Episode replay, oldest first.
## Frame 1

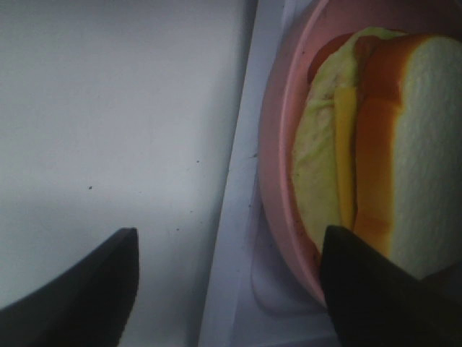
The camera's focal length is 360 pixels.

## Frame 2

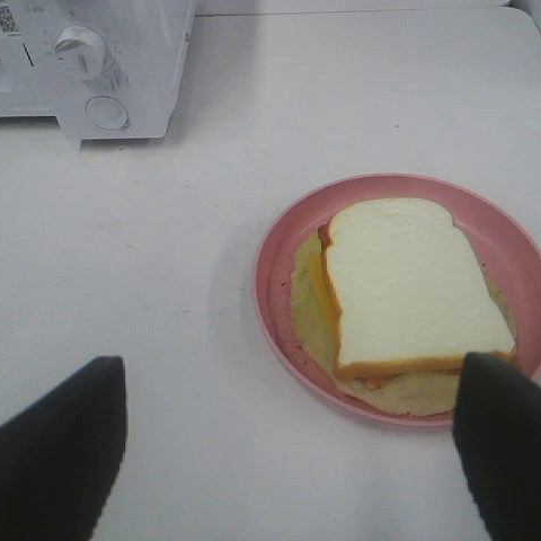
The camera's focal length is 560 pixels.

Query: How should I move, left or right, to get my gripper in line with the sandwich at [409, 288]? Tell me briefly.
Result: For the sandwich at [409, 288], it's right.
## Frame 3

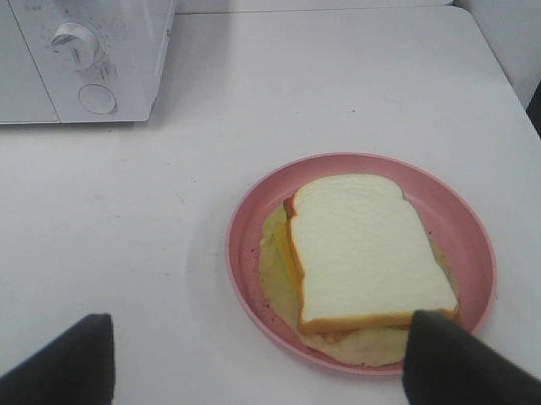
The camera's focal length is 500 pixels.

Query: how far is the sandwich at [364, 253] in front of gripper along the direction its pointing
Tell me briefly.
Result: The sandwich at [364, 253] is 0.225 metres ahead.
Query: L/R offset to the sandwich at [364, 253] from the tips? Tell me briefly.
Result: From here, 0.081 metres right.
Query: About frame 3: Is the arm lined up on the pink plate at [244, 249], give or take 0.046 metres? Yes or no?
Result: no
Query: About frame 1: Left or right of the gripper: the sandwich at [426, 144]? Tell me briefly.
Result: Easy: right.
